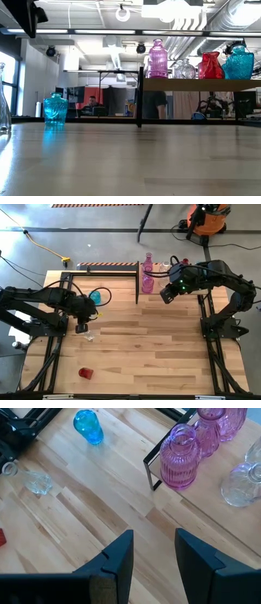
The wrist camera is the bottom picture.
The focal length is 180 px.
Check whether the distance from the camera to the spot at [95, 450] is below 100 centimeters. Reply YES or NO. YES.
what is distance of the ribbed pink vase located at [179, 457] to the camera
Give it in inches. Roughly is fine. It's 9 inches away.
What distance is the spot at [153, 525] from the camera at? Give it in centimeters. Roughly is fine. It's roughly 47 centimeters from the lens.
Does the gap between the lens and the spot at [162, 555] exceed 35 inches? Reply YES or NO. NO.
